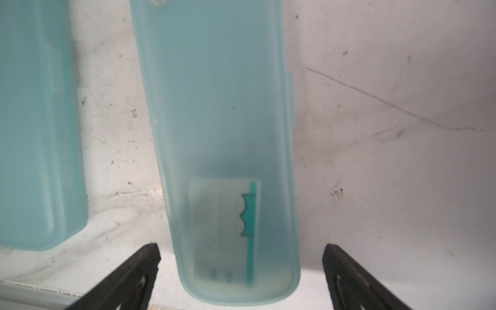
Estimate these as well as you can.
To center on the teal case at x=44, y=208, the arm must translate left.
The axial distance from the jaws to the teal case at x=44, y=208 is 0.021 meters.
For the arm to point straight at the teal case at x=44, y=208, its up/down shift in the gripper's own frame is 0.011 meters up.
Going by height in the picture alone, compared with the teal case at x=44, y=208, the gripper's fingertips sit lower.
